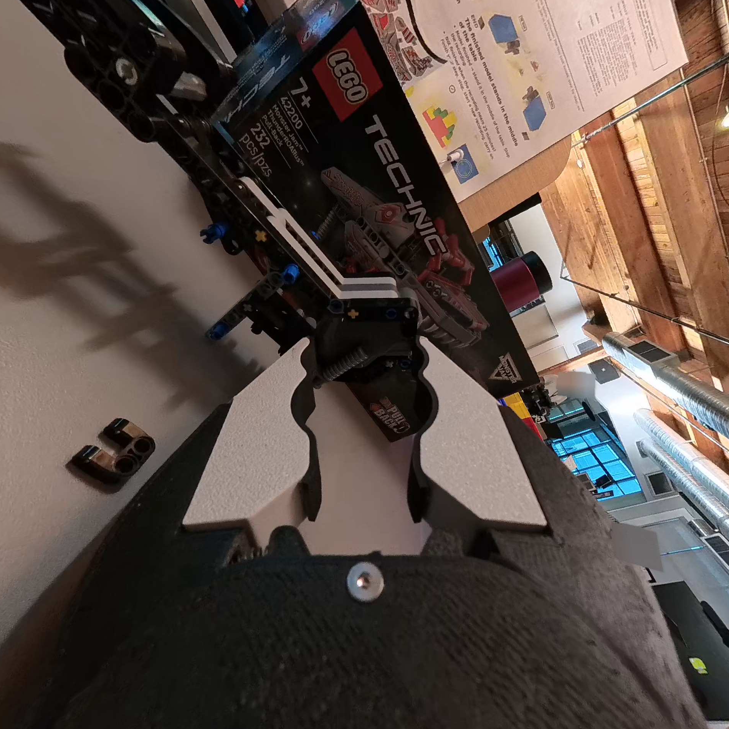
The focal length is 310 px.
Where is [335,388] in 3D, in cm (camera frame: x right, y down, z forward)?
(-2.4, 2.0, 25.1)

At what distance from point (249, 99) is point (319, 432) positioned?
0.216m

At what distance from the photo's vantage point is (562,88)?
0.323 metres

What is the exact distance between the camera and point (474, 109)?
30.5cm

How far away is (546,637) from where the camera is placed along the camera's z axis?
4.4 centimetres

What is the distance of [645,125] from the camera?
3068 mm

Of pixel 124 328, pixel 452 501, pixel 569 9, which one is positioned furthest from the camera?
pixel 569 9

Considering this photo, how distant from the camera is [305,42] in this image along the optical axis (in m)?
0.178

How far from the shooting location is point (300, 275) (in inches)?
5.07

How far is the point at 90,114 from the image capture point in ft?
0.521

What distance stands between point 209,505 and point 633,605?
78 mm

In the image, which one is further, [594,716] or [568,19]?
[568,19]

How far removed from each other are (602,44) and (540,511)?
0.509 meters

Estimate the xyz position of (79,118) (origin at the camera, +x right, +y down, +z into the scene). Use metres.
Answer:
(-0.140, -0.121, 0.152)

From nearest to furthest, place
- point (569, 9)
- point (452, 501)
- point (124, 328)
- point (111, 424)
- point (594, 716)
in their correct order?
point (594, 716)
point (452, 501)
point (111, 424)
point (124, 328)
point (569, 9)

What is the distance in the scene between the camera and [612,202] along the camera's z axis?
14.235 ft

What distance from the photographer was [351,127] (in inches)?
7.25

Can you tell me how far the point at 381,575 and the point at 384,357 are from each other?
0.357ft

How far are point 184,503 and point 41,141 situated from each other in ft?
0.554

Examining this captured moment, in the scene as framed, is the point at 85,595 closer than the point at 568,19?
Yes

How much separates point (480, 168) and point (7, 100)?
33.6 cm

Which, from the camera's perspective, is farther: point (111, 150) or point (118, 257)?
point (111, 150)

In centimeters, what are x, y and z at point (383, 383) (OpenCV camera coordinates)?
(1.6, 1.6, 26.5)
